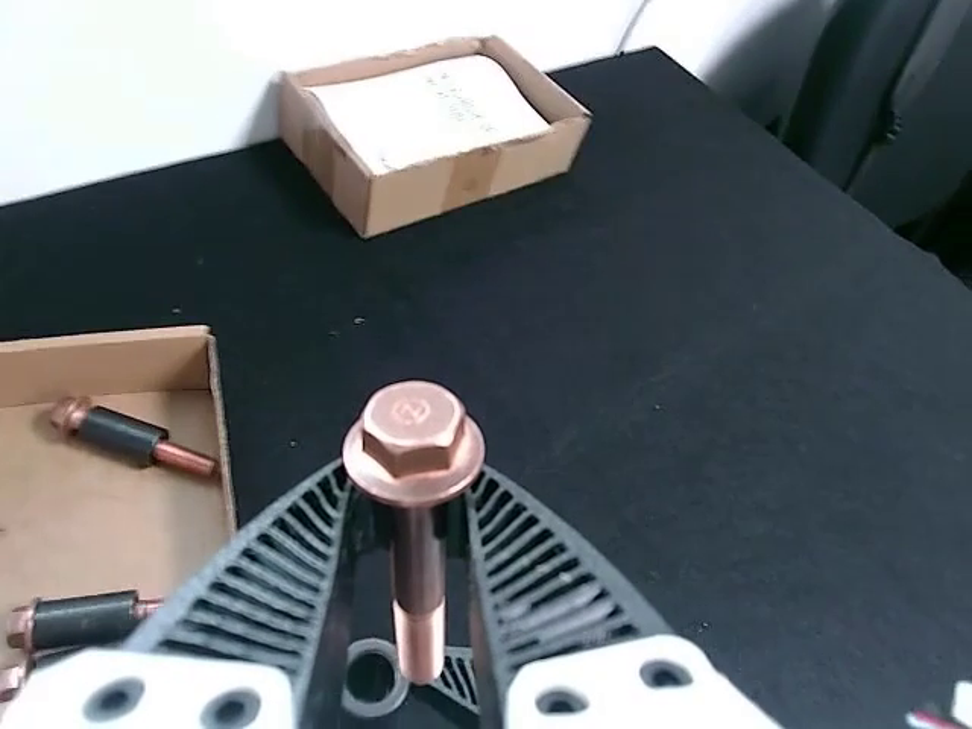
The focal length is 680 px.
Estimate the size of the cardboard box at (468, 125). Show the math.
True span: about 22.2 cm
Opposite edges: (300, 160), (578, 103)
Apparent span = sqrt((578 - 300)^2 + (160 - 103)^2) = 284 px
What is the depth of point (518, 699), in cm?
7.4
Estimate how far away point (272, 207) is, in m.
0.50
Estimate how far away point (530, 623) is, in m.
0.09
